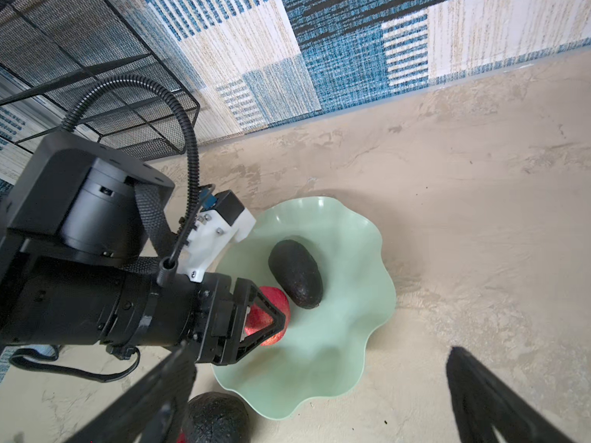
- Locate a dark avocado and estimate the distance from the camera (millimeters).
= (296, 273), 315 mm
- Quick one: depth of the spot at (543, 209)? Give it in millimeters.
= 273
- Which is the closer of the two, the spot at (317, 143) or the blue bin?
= no blue bin in this image
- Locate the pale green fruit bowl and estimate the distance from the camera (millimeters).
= (335, 350), 295 mm
